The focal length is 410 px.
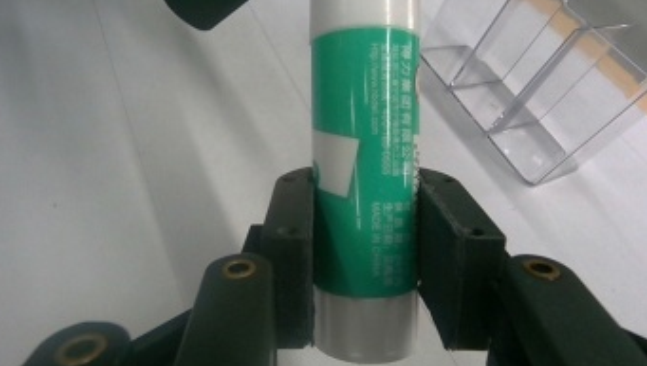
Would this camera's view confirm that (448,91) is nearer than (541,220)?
No

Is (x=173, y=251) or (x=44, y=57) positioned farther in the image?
(x=44, y=57)

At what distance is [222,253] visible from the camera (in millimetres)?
167

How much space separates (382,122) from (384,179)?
0.01 metres

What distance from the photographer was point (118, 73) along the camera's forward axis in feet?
0.68

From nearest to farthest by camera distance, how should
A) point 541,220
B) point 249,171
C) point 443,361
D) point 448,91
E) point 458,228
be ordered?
point 458,228 < point 443,361 < point 249,171 < point 541,220 < point 448,91

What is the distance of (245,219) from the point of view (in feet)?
0.59

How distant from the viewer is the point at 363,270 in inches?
3.52

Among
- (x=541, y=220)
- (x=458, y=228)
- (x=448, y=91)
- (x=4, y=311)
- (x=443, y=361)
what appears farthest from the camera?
(x=448, y=91)

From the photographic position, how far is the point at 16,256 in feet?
0.47

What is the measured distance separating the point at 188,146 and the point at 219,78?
5.2 centimetres

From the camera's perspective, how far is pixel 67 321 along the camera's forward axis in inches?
5.43

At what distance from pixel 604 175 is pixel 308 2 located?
9.32 inches

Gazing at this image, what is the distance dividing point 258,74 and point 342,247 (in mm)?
169

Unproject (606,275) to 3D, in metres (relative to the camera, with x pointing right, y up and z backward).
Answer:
(0.152, -0.050, -0.219)

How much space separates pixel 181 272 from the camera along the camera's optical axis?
15.8cm

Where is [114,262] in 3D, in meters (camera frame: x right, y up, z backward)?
(-0.077, -0.029, -0.153)

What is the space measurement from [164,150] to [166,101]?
3.1cm

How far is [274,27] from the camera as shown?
10.53 inches

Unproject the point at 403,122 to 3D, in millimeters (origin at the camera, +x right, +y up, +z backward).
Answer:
(17, 13, -90)

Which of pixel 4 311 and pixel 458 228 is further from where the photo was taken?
pixel 4 311

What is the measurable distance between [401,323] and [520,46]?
0.665 ft

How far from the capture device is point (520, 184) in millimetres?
244
